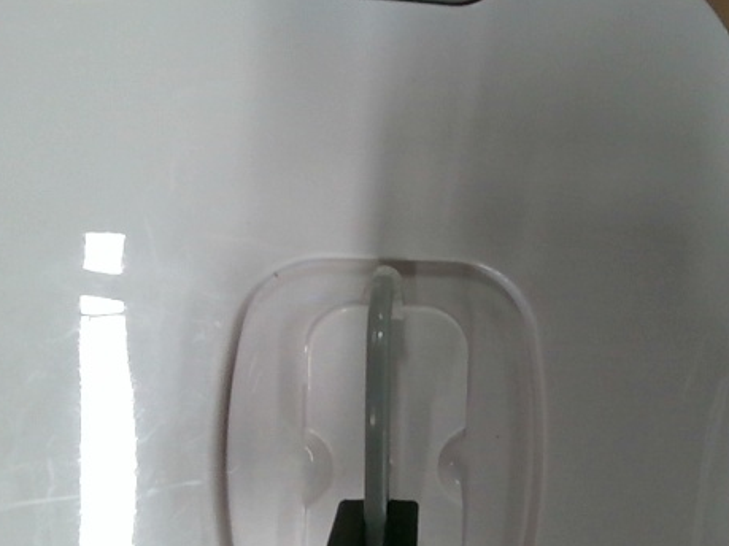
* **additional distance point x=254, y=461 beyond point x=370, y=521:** 0.043 m
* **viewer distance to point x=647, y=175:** 0.196 m
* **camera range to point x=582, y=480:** 0.195 m
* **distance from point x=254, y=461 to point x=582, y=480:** 0.107 m
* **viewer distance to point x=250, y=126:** 0.194 m
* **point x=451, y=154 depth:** 0.197 m
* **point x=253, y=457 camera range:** 0.194 m
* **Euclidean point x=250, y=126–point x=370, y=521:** 0.121 m
